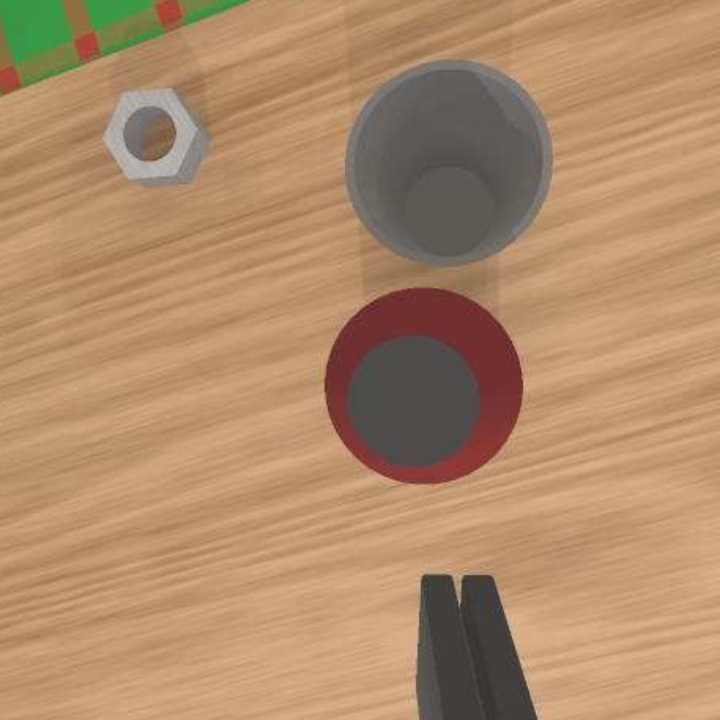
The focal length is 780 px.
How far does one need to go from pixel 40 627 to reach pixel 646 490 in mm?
293

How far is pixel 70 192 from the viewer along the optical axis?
1.219 feet

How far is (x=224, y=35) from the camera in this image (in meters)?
0.360

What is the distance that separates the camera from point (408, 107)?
271 millimetres

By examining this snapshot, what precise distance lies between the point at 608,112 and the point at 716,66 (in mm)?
47

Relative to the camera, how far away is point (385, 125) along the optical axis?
27.0cm

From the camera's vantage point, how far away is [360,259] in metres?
0.356

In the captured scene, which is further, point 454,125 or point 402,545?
point 402,545

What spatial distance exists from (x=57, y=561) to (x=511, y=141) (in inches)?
11.20

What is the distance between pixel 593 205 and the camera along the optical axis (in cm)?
34.4

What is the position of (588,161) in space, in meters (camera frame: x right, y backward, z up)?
(0.100, -0.343, 0.087)

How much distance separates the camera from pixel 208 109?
1.189ft

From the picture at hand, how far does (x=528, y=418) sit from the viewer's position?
35.0 centimetres

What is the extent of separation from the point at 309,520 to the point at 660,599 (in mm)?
158

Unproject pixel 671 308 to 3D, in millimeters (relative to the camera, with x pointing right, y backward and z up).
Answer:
(135, -341, 22)
